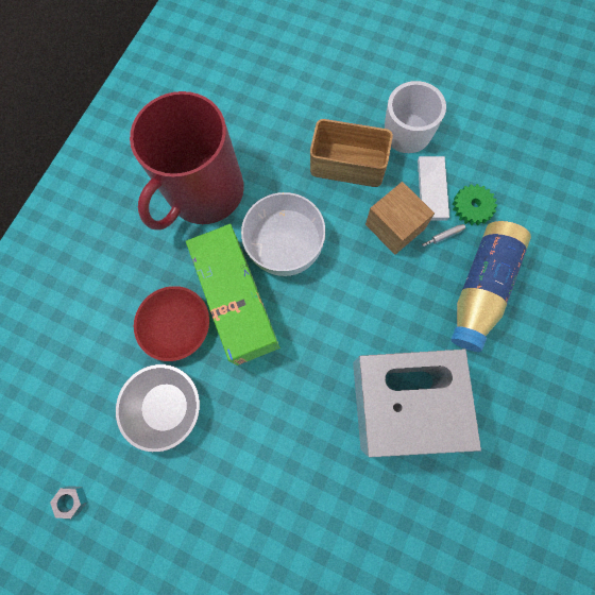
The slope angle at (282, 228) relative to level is 0°.
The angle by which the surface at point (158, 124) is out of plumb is 0°.
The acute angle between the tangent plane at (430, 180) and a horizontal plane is 0°.
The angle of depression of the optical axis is 76°.
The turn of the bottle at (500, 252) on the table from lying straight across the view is 65°.
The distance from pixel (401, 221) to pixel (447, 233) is 7cm.
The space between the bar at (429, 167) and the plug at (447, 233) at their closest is 1cm.
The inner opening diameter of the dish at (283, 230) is 8cm.
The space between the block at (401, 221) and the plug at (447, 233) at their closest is 1cm.
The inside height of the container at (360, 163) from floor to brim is 4cm.
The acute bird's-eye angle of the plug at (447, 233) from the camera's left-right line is 25°.
